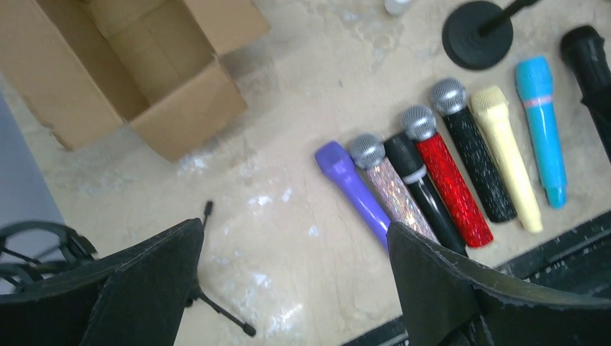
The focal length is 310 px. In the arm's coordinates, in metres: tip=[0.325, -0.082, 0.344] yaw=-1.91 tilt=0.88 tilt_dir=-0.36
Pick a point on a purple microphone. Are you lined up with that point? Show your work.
Purple microphone: at (333, 160)
Spot straight below the gripper: (298, 199)
Error right in the picture ≈ 0.050 m
Error up in the picture ≈ 0.057 m
Picture right, in the arm's axes = (cos(yaw), sin(yaw)) = (cos(-1.91), sin(-1.91)) = (-0.333, -0.943)
Picture up, in the arm's axes = (-sin(yaw), cos(yaw)) = (0.943, -0.333)
Move = error right · picture right + error up · picture up = 0.050 · (-0.333, -0.943) + 0.057 · (0.943, -0.333) = (0.037, -0.066) m
New position = tip + move = (0.325, -0.082) + (0.037, -0.066) = (0.362, -0.148) m
Length of the move = √(0.037² + (-0.066)²) = 0.076 m
Lined up (within 0.02 m)? 0.076 ≥ 0.02, so no
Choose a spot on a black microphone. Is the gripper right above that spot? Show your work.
Black microphone: at (403, 156)
Spot straight below the gripper: (298, 199)
Error right in the picture ≈ 0.153 m
Error up in the picture ≈ 0.063 m
Picture right, in the arm's axes = (cos(yaw), sin(yaw)) = (cos(-1.91), sin(-1.91)) = (-0.333, -0.943)
Picture up, in the arm's axes = (-sin(yaw), cos(yaw)) = (0.943, -0.333)
Move = error right · picture right + error up · picture up = 0.153 · (-0.333, -0.943) + 0.063 · (0.943, -0.333) = (0.008, -0.165) m
New position = tip + move = (0.325, -0.082) + (0.008, -0.165) = (0.333, -0.247) m
Length of the move = √(0.008² + (-0.165)²) = 0.165 m
Lined up (within 0.02 m)? 0.165 ≥ 0.02, so no
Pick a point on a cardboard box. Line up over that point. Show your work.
Cardboard box: at (109, 61)
Spot straight below the gripper: (298, 199)
Error right in the picture ≈ -0.262 m
Error up in the picture ≈ 0.190 m
Picture right, in the arm's axes = (cos(yaw), sin(yaw)) = (cos(-1.91), sin(-1.91)) = (-0.333, -0.943)
Picture up, in the arm's axes = (-sin(yaw), cos(yaw)) = (0.943, -0.333)
Move = error right · picture right + error up · picture up = -0.262 · (-0.333, -0.943) + 0.190 · (0.943, -0.333) = (0.266, 0.184) m
New position = tip + move = (0.325, -0.082) + (0.266, 0.184) = (0.591, 0.102) m
Length of the move = √(0.266² + 0.184²) = 0.323 m
Lined up already (within 0.02 m)? 0.323 ≥ 0.02, so no
